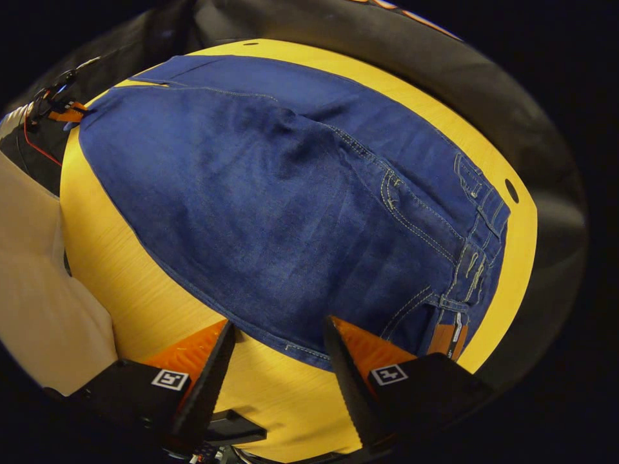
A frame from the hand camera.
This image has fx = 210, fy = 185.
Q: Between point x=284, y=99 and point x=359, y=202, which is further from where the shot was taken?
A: point x=284, y=99
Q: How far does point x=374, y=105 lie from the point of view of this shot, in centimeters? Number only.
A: 23.1
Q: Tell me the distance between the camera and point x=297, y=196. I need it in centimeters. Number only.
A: 16.3
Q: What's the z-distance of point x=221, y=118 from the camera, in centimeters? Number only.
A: 17.5
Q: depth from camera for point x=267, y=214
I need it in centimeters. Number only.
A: 15.6
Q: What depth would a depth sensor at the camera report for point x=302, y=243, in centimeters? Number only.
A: 15.4
